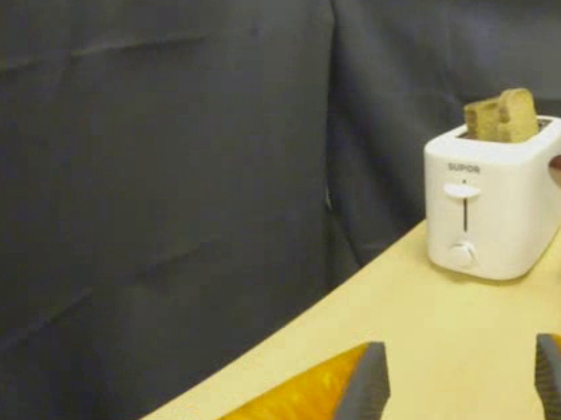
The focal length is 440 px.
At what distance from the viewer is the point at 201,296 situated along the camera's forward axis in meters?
0.769

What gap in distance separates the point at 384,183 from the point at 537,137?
0.504 metres

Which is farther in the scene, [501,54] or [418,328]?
[501,54]

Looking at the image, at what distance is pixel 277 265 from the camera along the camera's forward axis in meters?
0.871

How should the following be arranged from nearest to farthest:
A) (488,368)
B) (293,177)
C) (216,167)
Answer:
1. (488,368)
2. (216,167)
3. (293,177)

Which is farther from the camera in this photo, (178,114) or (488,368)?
(178,114)

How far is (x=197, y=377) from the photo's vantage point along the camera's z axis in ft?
2.574

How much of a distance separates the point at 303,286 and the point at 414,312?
50.6cm

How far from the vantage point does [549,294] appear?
39.9 centimetres

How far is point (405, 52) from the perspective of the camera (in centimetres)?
76.8

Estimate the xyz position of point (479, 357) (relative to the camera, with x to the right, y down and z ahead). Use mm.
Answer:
(168, 161, 344)

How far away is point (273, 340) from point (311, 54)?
2.064ft

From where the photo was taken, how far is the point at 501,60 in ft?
2.138

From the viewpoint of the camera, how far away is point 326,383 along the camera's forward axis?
12.0 cm

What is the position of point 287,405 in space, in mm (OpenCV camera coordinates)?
(-4, 61, 109)

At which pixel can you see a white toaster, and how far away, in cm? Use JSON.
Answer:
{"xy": [490, 199], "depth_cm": 40.6}

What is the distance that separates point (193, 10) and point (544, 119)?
594mm

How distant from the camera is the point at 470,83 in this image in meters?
0.706
